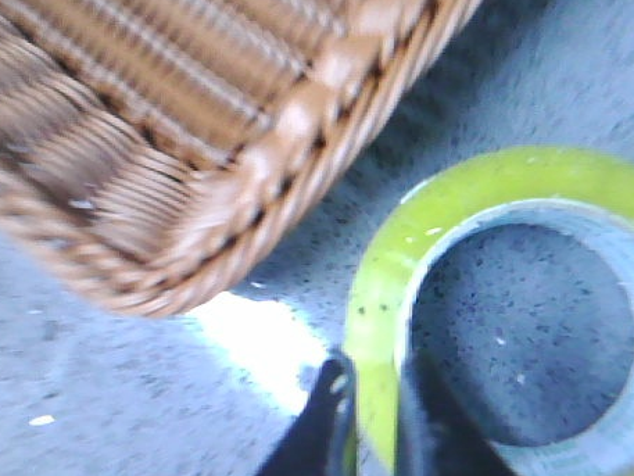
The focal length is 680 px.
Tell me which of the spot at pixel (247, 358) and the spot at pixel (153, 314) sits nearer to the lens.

the spot at pixel (153, 314)

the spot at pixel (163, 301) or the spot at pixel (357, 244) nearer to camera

the spot at pixel (163, 301)

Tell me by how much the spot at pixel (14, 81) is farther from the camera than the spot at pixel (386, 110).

about 0.050 m

